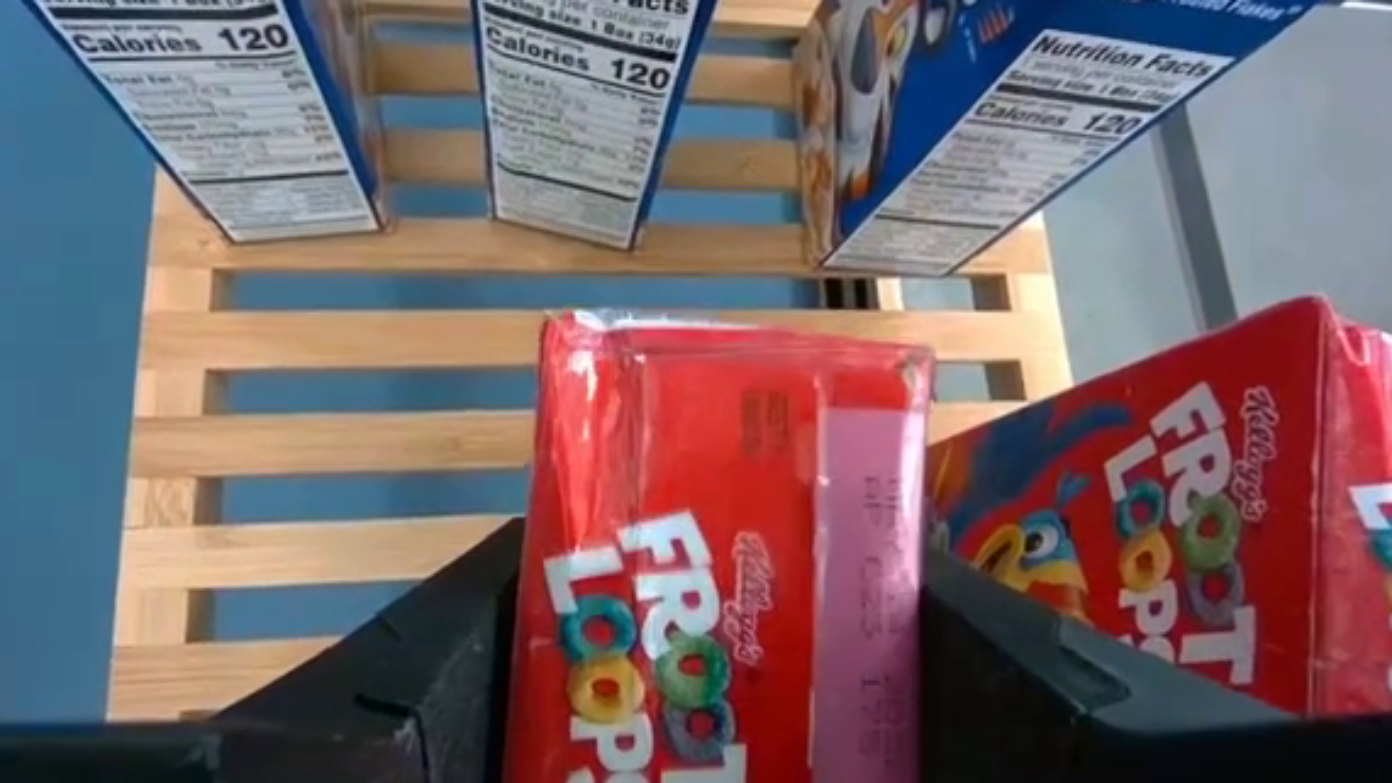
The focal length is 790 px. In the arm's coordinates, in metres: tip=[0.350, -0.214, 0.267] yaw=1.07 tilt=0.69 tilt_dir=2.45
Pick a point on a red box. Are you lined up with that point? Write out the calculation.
Red box: at (1227, 528)
Where the gripper would land if lowered straight down: (709, 558)
Offset right in the image ≈ 0.070 m
Offset up in the image ≈ 0.004 m
Image right, in the arm's axes = (cos(yaw), sin(yaw)) = (cos(1.07), sin(1.07)) = (0.480, 0.877)
Image up, in the arm's axes = (-sin(yaw), cos(yaw)) = (-0.877, 0.480)
Move = offset right × image right + offset up × image up = 0.070 × (0.480, 0.877) + 0.004 × (-0.877, 0.480) = (0.030, 0.063) m
Target = tip + move = (0.350, -0.214) + (0.030, 0.063) = (0.380, -0.151) m
Distance to move = √(0.030² + 0.063²) = 0.070 m
Lined up (within 0.02 m)? 0.070 ≥ 0.02, so no
